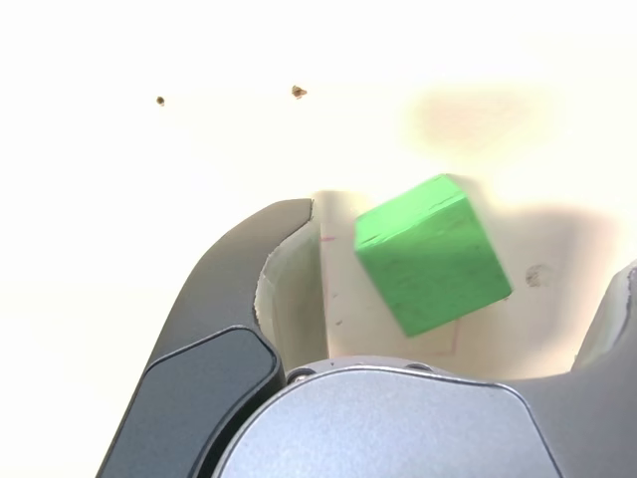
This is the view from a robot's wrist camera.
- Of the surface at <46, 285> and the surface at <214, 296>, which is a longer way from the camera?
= surface at <46, 285>
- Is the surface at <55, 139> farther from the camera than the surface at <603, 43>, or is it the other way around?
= surface at <55, 139>
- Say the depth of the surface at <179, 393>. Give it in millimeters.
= 64
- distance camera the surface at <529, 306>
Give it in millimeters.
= 170
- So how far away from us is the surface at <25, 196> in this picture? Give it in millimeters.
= 178
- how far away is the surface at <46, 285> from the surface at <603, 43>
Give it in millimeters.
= 260
